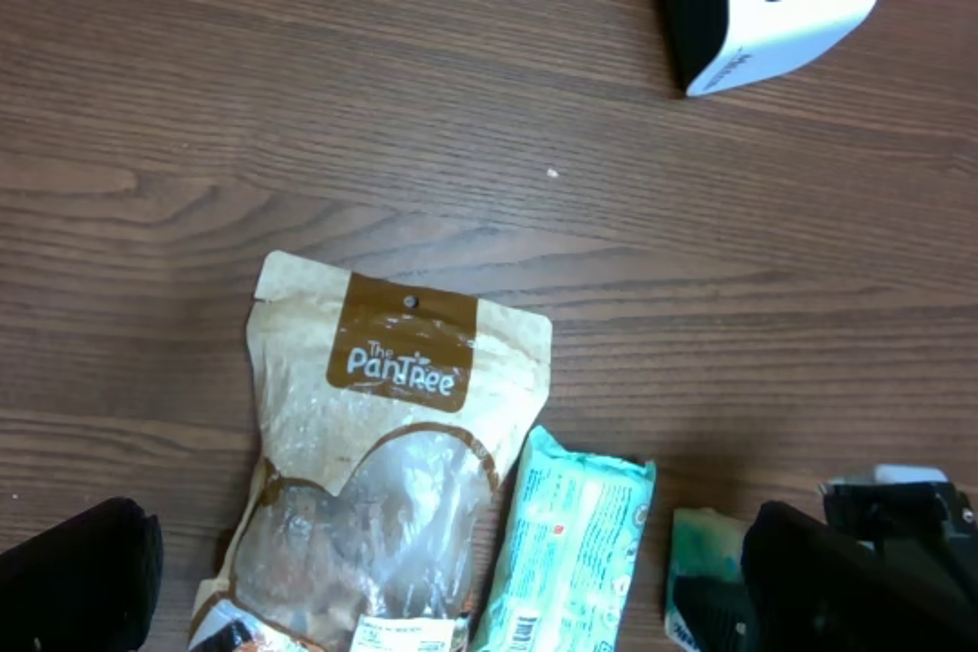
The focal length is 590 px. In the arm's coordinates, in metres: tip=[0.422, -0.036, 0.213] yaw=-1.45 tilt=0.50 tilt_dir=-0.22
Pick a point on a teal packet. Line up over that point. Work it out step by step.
Teal packet: pixel (565, 564)
Spot straight below the gripper: (358, 402)
Offset right in the image ≈ 0.110 m
Offset up in the image ≈ -0.087 m
Image right, in the arm's axes = (cos(yaw), sin(yaw)) = (cos(-1.45), sin(-1.45)) = (0.121, -0.993)
Image up, in the arm's axes = (-sin(yaw), cos(yaw)) = (0.993, 0.121)
Move = offset right × image right + offset up × image up = 0.110 × (0.121, -0.993) + (-0.087) × (0.993, 0.121) = (-0.073, -0.120) m
New position = tip + move = (0.422, -0.036) + (-0.073, -0.120) = (0.349, -0.156) m
Length of the move = √((-0.073)² + (-0.120)²) = 0.140 m
Lined up to begin with (within 0.02 m)? 0.140 ≥ 0.02, so no
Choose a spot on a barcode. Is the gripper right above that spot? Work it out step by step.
Barcode: pixel (526, 622)
Spot straight below the gripper: (358, 402)
Offset right in the image ≈ 0.089 m
Offset up in the image ≈ -0.116 m
Image right, in the arm's axes = (cos(yaw), sin(yaw)) = (cos(-1.45), sin(-1.45)) = (0.121, -0.993)
Image up, in the arm's axes = (-sin(yaw), cos(yaw)) = (0.993, 0.121)
Move = offset right × image right + offset up × image up = 0.089 × (0.121, -0.993) + (-0.116) × (0.993, 0.121) = (-0.104, -0.102) m
New position = tip + move = (0.422, -0.036) + (-0.104, -0.102) = (0.318, -0.138) m
Length of the move = √((-0.104)² + (-0.102)²) = 0.146 m
Lined up (within 0.02 m)? 0.146 ≥ 0.02, so no
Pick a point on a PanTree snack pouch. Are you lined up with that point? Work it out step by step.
PanTree snack pouch: pixel (404, 370)
Spot straight below the gripper: (358, 402)
Offset right in the image ≈ 0.023 m
Offset up in the image ≈ 0.014 m
Image right, in the arm's axes = (cos(yaw), sin(yaw)) = (cos(-1.45), sin(-1.45)) = (0.121, -0.993)
Image up, in the arm's axes = (-sin(yaw), cos(yaw)) = (0.993, 0.121)
Move = offset right × image right + offset up × image up = 0.023 × (0.121, -0.993) + 0.014 × (0.993, 0.121) = (0.017, -0.021) m
New position = tip + move = (0.422, -0.036) + (0.017, -0.021) = (0.439, -0.057) m
Length of the move = √(0.017² + (-0.021)²) = 0.027 m
Lined up (within 0.02 m)? 0.027 ≥ 0.02, so no
